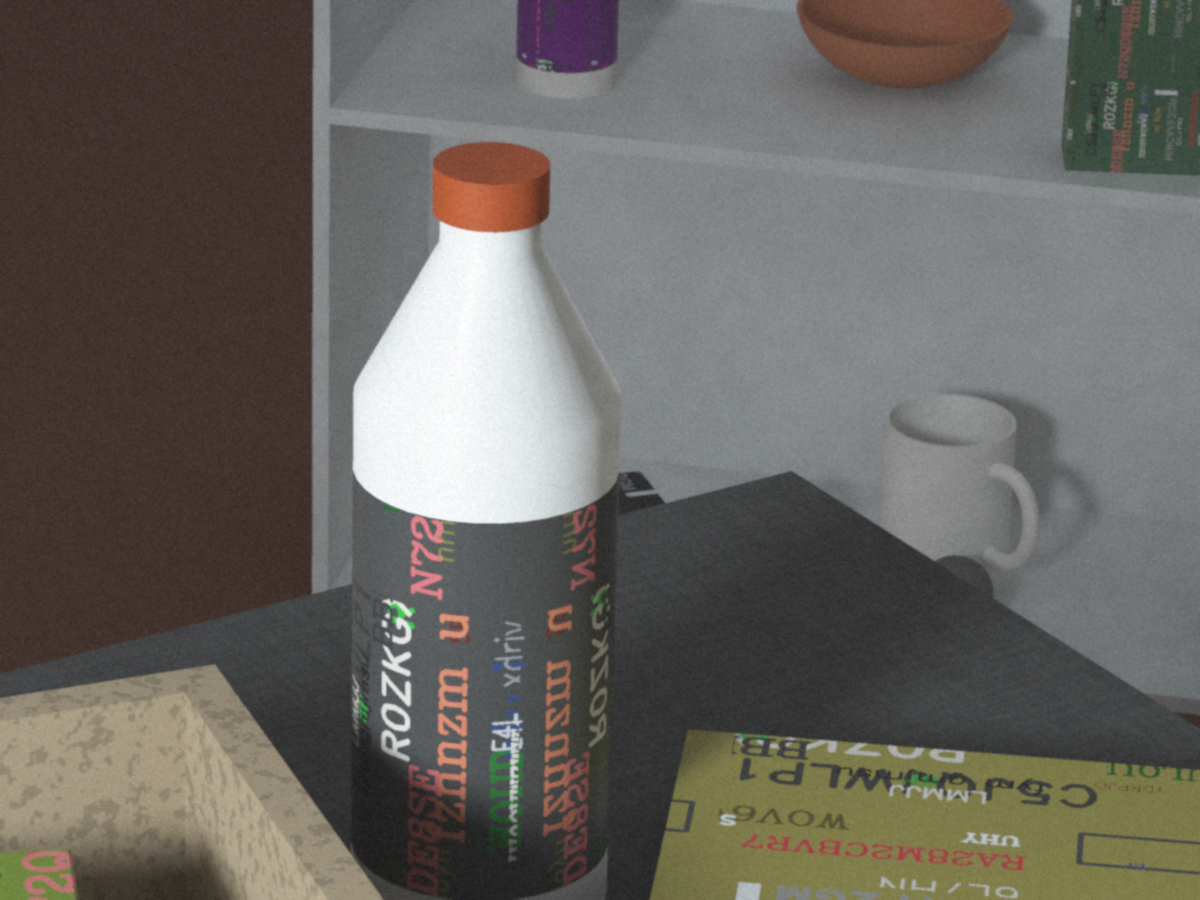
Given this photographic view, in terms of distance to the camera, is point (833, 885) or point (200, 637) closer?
point (833, 885)

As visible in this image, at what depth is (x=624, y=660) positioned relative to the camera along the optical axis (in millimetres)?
1458

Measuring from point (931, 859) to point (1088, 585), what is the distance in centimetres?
158.2

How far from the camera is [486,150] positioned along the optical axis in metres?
1.254

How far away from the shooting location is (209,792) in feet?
4.135

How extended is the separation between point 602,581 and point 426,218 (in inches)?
67.39

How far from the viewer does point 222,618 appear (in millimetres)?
1477

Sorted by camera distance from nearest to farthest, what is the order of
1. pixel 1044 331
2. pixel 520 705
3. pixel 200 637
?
1. pixel 520 705
2. pixel 200 637
3. pixel 1044 331

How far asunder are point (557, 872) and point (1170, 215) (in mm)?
1636

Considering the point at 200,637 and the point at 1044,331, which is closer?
the point at 200,637

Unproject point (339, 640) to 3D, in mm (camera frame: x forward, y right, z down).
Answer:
(1465, -78, 57)

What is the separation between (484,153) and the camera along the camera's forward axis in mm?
1252

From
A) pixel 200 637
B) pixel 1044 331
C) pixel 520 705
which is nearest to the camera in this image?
pixel 520 705

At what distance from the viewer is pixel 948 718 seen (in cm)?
143.0

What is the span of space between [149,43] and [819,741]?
2402mm

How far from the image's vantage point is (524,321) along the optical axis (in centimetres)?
124.5

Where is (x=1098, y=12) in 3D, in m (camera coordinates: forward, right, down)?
(2.618, 0.266, -0.234)

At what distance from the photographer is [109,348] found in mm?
3176

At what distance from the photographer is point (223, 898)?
1261 mm

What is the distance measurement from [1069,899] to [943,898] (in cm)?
3.3

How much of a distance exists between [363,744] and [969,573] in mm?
1520

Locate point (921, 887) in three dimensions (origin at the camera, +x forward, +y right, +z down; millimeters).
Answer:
(1292, 85, 115)

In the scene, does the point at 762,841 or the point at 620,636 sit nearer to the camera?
the point at 762,841
